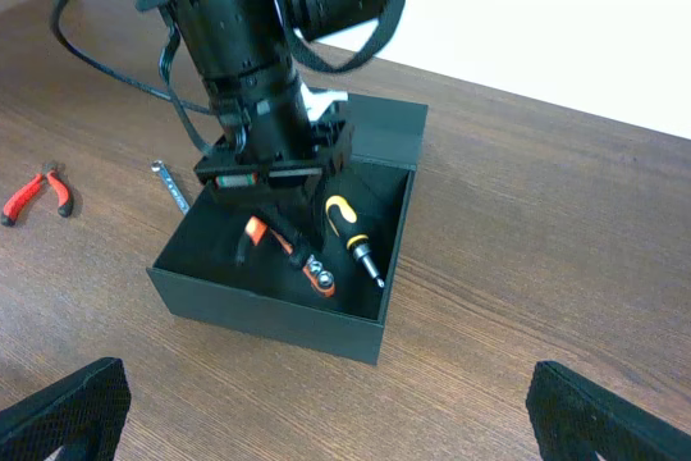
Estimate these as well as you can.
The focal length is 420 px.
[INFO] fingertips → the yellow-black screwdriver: 363 millimeters
